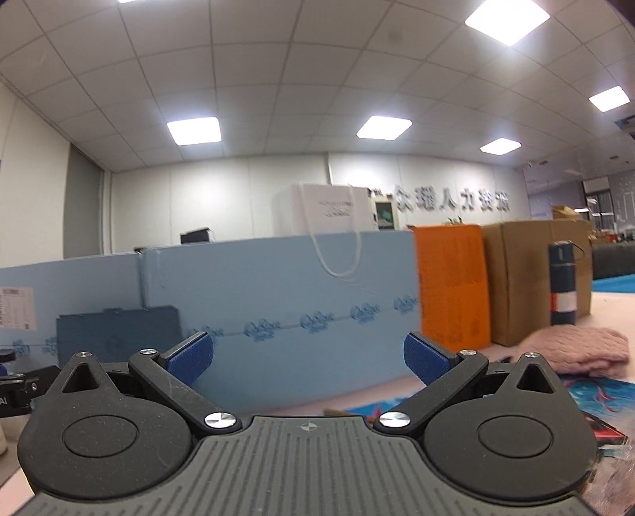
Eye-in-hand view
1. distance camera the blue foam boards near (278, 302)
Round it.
0.5m
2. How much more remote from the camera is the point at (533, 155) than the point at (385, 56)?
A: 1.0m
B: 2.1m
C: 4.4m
B
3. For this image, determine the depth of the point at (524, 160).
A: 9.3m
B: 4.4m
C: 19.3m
B
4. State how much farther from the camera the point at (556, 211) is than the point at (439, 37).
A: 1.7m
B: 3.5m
A
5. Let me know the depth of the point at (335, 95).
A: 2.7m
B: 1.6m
A
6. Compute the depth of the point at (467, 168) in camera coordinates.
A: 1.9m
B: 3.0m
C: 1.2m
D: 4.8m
D
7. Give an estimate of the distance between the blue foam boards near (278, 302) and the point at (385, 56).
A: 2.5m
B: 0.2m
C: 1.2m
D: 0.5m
A
